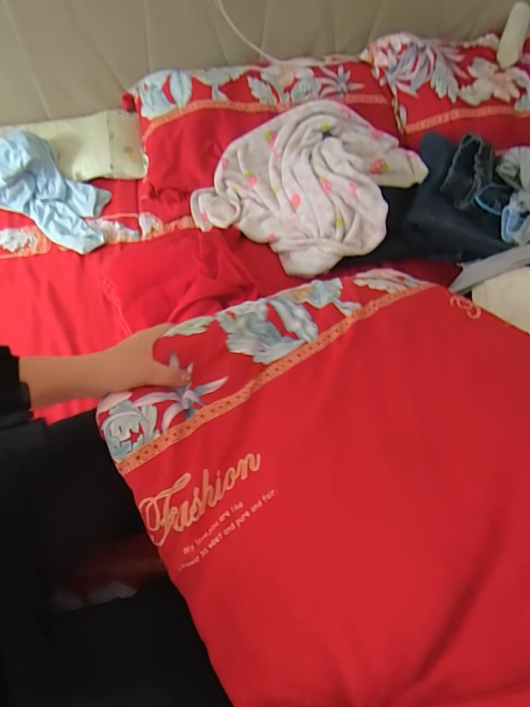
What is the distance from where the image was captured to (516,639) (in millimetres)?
326

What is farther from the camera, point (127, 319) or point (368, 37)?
point (368, 37)

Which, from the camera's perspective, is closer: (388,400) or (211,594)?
(211,594)

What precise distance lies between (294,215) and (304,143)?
0.153 metres

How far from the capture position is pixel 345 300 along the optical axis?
0.569 m

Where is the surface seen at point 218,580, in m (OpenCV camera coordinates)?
(-0.048, 0.234, 0.375)

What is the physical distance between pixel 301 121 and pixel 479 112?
370mm

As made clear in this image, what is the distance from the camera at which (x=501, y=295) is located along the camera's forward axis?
0.658 metres

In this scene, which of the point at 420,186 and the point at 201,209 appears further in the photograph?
the point at 201,209

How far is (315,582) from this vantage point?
14.01 inches

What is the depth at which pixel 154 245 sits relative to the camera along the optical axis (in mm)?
770

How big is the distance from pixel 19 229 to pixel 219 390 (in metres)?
0.735

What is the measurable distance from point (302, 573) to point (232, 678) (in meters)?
0.122

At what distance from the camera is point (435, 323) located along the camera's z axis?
1.817 feet

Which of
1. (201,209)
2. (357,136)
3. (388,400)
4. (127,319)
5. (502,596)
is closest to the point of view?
(502,596)

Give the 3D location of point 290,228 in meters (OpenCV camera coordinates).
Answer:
(0.054, -0.265, 0.813)

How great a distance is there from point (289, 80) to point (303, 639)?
3.377ft

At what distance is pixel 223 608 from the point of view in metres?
0.371

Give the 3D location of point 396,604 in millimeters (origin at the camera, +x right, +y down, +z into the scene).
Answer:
(123, 236, 345)

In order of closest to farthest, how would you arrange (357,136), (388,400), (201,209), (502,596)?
(502,596) → (388,400) → (357,136) → (201,209)

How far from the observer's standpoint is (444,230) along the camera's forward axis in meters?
0.710

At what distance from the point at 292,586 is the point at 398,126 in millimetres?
948

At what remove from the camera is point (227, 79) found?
2.839ft
